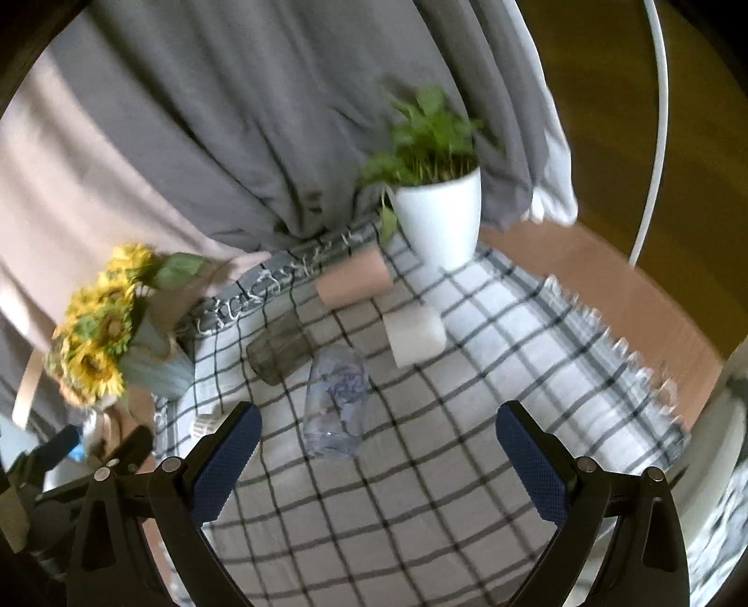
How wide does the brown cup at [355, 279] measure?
6.7 centimeters
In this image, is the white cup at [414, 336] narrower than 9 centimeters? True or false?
true
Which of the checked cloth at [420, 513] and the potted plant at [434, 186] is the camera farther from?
the potted plant
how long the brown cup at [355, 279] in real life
10.8 centimeters
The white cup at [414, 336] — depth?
31.9 centimeters
